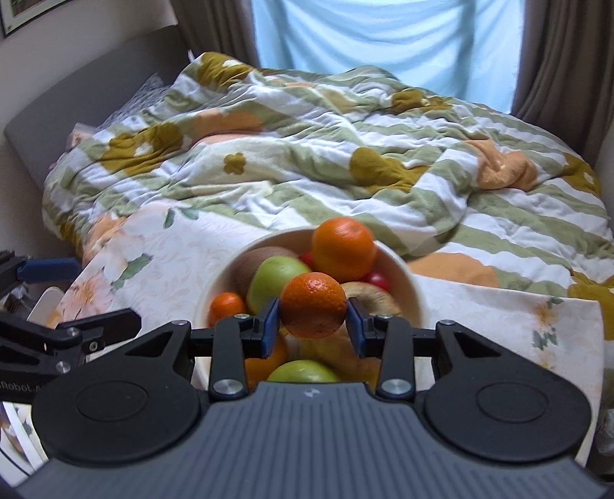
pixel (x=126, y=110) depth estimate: 39.2 inches.
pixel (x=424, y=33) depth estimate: 37.9 inches.
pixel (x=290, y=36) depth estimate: 48.3 inches.
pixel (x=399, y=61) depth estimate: 43.8 inches.
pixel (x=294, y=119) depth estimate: 32.1 inches.
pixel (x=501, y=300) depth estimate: 9.8 inches.
